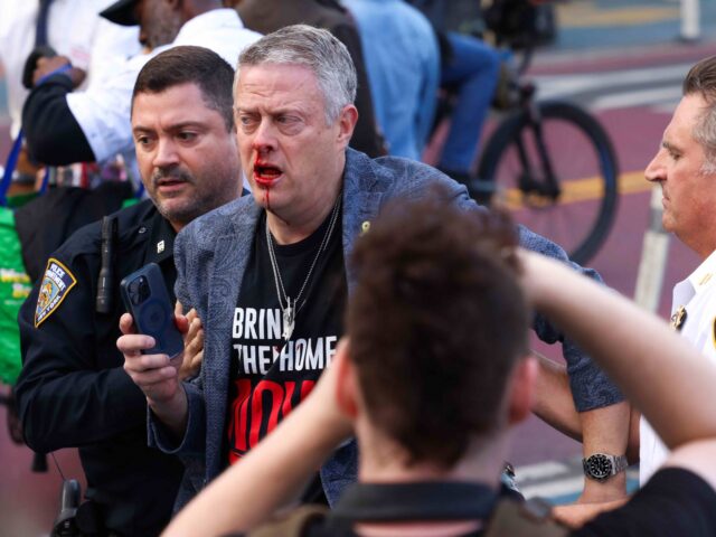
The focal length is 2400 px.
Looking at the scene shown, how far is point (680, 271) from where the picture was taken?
14.8 m

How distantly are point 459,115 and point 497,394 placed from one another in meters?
11.2

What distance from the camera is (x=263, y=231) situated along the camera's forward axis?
5399 mm

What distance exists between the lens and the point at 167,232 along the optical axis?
6099mm

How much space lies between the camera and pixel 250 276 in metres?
5.27

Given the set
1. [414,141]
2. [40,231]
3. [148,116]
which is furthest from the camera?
[414,141]

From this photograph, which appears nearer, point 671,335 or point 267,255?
point 671,335

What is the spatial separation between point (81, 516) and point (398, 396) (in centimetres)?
338

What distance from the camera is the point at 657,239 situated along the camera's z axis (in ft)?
35.5

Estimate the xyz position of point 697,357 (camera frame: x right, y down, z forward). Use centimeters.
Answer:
(45, 12, 317)

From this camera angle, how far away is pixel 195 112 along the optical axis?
6.27 metres

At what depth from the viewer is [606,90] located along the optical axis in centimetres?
2559

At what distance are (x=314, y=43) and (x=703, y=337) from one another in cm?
113

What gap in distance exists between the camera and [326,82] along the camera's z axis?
540cm

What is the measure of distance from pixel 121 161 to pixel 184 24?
54 centimetres

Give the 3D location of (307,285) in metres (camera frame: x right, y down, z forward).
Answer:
(-0.11, 0.04, 5.17)

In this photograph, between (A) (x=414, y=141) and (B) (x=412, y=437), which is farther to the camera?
(A) (x=414, y=141)

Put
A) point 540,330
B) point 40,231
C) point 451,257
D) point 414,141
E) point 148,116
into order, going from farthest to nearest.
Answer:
point 414,141, point 40,231, point 148,116, point 540,330, point 451,257

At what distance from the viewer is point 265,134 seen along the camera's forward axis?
5379mm

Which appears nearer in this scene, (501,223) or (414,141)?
(501,223)

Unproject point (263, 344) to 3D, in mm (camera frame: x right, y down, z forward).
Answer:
(-202, 161, 5136)

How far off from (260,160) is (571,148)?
10188 millimetres

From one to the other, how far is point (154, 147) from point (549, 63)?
22.7 m
